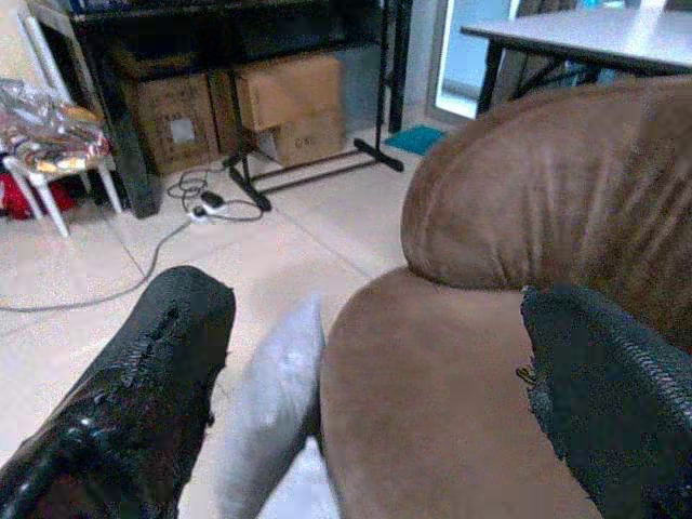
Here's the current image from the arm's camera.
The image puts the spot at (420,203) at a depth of 736 mm.
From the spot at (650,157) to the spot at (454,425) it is 478 mm.
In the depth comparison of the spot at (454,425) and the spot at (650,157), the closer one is the spot at (454,425).
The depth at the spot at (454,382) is 581 mm.
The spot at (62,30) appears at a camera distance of 1375 mm.
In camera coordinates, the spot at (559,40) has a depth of 876 mm.
